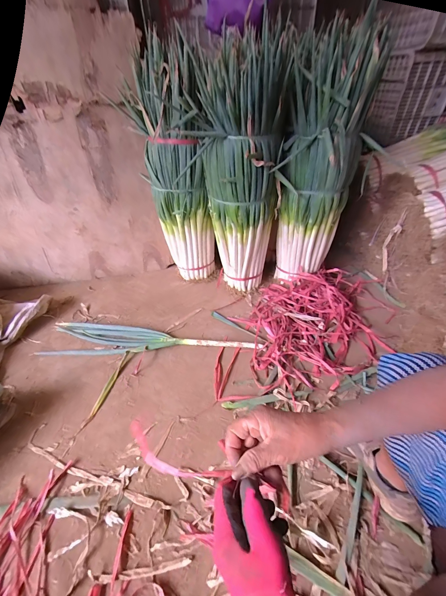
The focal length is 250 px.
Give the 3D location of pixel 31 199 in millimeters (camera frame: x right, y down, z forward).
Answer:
(-896, -463, 1182)

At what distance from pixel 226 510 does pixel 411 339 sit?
3.021ft

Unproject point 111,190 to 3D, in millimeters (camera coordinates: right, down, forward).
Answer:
(-542, -523, 1224)

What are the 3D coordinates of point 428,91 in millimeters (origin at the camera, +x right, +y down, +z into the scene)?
(992, -997, 1218)

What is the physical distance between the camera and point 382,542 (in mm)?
548

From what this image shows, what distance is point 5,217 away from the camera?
121.0cm

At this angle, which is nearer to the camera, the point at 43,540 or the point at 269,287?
the point at 43,540

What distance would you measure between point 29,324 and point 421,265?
5.383ft

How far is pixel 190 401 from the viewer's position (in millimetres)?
816

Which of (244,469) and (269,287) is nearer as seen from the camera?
(244,469)

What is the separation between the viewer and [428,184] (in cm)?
101.5

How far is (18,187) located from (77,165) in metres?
0.295

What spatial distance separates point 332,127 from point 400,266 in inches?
25.40

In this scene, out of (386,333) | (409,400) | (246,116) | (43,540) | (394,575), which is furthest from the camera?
(386,333)

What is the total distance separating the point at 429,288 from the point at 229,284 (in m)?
0.778

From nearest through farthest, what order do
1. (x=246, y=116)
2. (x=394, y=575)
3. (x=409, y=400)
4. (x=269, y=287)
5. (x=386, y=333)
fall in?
(x=409, y=400), (x=394, y=575), (x=246, y=116), (x=386, y=333), (x=269, y=287)

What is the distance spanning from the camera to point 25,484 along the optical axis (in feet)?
2.139

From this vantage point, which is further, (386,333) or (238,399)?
(386,333)

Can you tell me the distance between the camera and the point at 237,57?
793 millimetres

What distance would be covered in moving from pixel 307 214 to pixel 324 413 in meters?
0.851

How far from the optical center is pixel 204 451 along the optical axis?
0.705 m

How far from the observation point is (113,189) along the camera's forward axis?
1224 mm

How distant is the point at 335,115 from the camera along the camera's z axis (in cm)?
80.7
